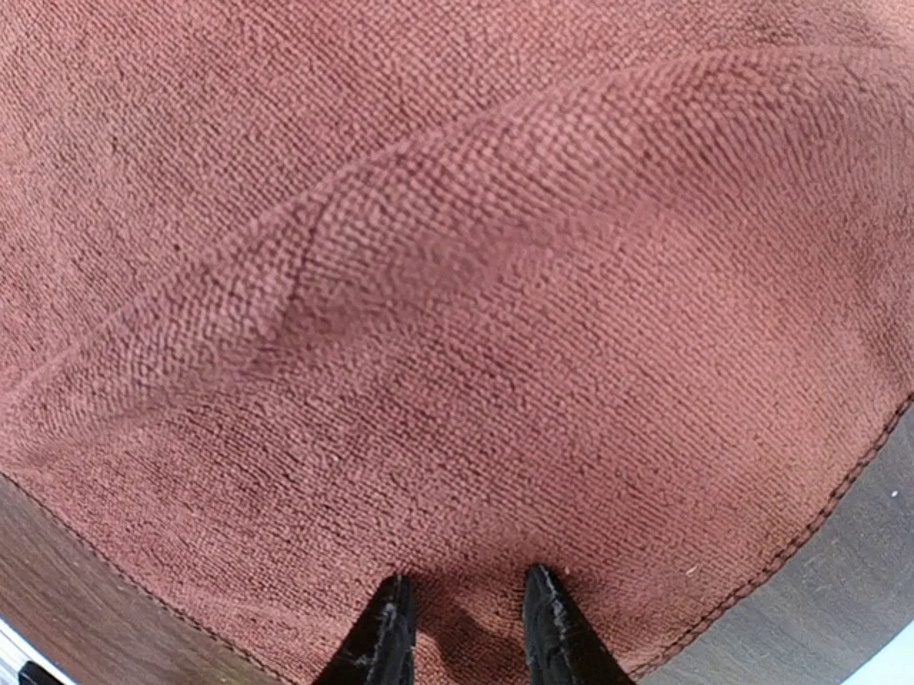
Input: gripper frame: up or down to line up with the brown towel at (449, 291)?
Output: You'd move up.
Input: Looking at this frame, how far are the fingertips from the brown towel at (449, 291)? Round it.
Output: The gap is 6 cm.
